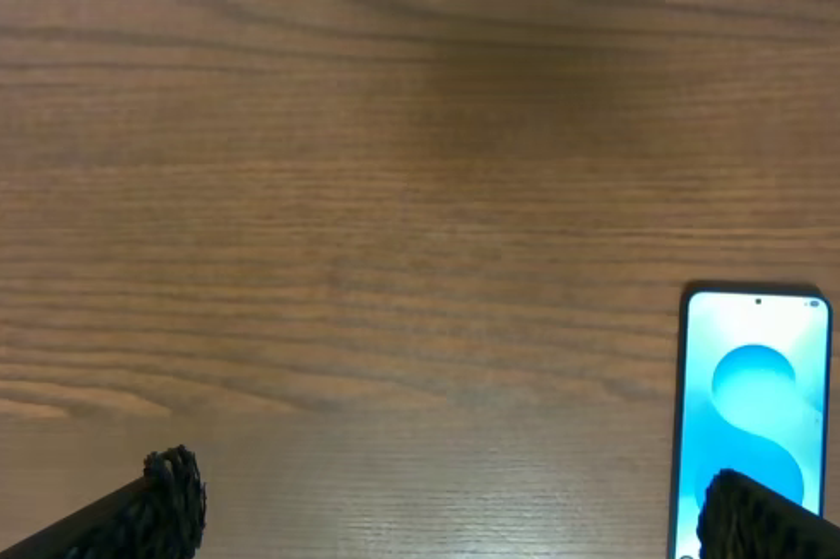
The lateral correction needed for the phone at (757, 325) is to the right.
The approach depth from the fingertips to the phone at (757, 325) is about 0.19m.
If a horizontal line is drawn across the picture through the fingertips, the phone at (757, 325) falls above it.
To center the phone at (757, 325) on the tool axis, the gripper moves 0.16m right and 0.06m down.
